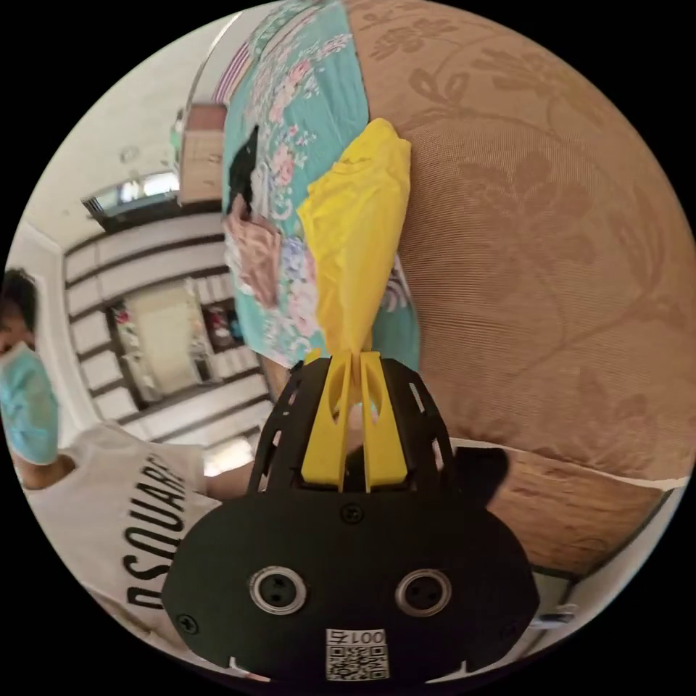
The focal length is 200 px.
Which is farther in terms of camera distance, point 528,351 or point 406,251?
point 406,251

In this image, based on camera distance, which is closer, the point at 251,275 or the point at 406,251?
the point at 406,251

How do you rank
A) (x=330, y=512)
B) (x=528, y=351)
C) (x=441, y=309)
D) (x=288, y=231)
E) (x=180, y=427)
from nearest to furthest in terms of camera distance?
(x=330, y=512), (x=528, y=351), (x=441, y=309), (x=288, y=231), (x=180, y=427)

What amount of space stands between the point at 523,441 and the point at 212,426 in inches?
168.49

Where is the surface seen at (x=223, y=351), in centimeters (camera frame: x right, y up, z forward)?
(-231.8, 6.0, 329.8)

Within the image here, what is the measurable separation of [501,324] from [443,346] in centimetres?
9.6

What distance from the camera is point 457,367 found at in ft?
0.962

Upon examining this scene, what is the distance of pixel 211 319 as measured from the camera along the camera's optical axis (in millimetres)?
3120

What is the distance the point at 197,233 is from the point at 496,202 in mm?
4205

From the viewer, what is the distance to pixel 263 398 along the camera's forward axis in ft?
12.075

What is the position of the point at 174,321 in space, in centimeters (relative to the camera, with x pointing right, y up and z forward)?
(-317.1, 60.3, 282.4)

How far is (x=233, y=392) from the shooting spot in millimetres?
3416

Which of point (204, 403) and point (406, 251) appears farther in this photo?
point (204, 403)

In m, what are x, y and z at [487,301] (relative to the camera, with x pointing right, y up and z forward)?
(0.183, 0.072, 0.235)

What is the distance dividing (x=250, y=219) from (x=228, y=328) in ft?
10.476

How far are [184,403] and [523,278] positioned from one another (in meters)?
4.383

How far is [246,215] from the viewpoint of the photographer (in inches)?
26.68

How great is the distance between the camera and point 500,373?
0.801 ft

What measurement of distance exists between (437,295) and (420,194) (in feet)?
0.540

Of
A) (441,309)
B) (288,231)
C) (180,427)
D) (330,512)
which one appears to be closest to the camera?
(330,512)

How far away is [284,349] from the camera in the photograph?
0.825 metres

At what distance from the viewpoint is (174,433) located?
2.801 meters

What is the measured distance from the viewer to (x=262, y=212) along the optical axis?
645 millimetres
